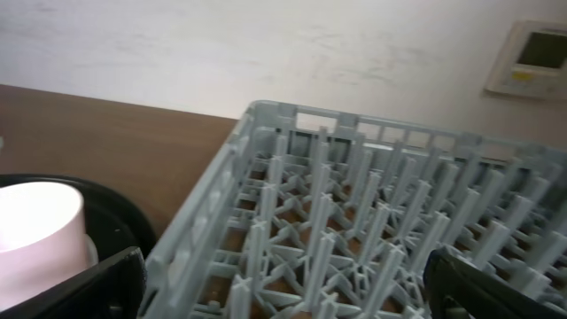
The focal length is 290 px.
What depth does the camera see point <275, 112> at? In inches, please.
18.0in.
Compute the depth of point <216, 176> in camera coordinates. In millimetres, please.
The camera is 269mm from point <216, 176>.
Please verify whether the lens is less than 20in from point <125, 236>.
yes
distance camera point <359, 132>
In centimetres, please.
Point <359, 132> sits about 45.7cm away.
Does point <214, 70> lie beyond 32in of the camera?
no
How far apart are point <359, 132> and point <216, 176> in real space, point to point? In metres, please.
Just about 0.270m.
